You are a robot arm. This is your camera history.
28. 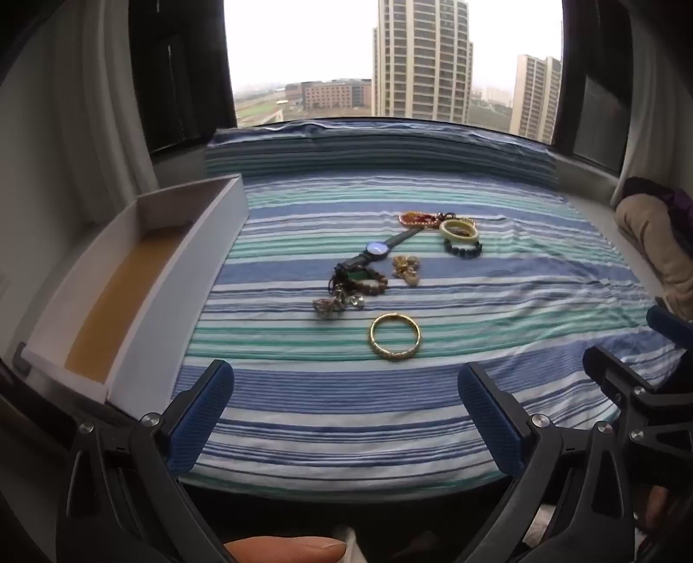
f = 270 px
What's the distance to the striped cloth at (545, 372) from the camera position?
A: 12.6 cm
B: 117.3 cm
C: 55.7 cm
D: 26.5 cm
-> D
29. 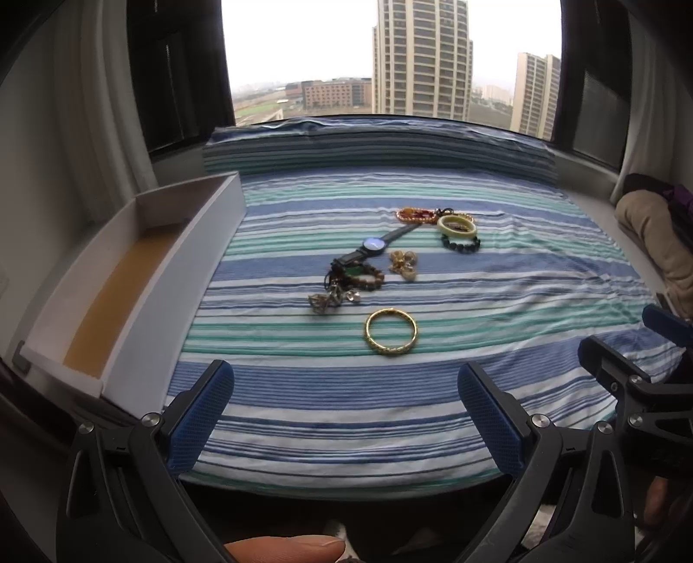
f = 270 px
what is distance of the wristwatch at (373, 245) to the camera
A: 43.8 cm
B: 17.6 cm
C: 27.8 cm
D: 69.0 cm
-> A
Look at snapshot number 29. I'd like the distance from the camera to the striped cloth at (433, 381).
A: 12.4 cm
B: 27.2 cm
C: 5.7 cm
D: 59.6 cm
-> B
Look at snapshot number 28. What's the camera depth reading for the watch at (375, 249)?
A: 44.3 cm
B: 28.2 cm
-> A
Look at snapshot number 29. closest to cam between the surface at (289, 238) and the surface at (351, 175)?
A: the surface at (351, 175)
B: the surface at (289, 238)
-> B
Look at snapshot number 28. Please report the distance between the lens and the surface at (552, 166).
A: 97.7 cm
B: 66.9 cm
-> B
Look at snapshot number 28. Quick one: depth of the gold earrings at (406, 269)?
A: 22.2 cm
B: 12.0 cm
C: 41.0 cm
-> C
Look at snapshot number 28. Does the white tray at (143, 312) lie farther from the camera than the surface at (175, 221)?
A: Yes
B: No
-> B
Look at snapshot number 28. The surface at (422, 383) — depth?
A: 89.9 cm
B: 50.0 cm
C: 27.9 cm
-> C
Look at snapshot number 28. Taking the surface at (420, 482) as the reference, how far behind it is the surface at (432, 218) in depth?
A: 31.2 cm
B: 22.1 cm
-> A
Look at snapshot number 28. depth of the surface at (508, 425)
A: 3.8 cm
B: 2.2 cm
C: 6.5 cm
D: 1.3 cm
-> C
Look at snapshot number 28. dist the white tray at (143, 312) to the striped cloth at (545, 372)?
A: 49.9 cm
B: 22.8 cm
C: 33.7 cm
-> A
